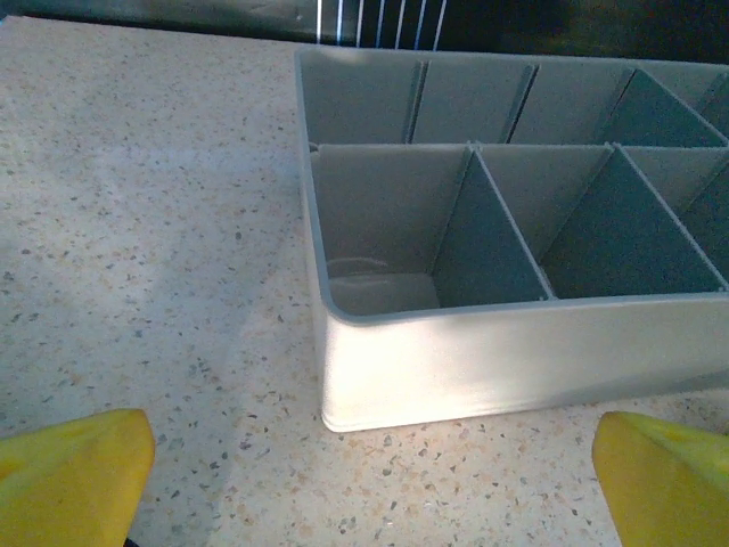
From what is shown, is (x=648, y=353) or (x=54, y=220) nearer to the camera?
(x=648, y=353)

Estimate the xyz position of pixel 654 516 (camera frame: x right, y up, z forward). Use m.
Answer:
(0.049, -0.041, 0.074)

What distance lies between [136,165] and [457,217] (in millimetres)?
194

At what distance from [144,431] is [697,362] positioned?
185 millimetres

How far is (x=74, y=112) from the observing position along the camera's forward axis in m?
0.290

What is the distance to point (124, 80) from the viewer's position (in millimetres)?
323

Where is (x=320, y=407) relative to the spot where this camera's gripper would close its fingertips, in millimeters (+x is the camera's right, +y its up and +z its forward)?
(-19, -19, 83)

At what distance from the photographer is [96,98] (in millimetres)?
303

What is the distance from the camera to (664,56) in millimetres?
442

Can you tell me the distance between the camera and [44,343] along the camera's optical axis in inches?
7.11

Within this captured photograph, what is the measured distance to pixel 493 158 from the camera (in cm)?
17.5

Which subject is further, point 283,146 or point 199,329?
point 283,146

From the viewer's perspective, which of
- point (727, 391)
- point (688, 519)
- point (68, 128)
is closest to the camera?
point (688, 519)

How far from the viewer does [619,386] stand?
174 millimetres

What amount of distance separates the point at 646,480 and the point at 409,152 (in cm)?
12.7

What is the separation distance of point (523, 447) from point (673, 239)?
0.309ft

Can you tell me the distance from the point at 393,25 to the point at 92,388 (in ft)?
1.251

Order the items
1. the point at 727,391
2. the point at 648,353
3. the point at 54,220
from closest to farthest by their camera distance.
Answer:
the point at 648,353, the point at 727,391, the point at 54,220

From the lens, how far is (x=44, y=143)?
266 millimetres

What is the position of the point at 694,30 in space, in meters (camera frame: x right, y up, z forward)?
(0.319, 0.235, 0.426)

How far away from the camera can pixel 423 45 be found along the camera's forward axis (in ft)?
1.371

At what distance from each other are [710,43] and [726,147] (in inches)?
13.91

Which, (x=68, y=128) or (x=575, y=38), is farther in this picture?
(x=575, y=38)

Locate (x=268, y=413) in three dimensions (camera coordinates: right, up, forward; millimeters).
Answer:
(-37, -54, 172)

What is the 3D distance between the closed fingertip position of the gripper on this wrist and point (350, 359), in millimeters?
34

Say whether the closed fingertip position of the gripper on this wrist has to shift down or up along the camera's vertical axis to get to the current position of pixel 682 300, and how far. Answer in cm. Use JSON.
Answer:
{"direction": "up", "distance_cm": 2.7}

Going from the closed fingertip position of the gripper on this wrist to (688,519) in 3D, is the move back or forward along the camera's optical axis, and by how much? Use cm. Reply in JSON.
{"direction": "back", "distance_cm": 2.7}
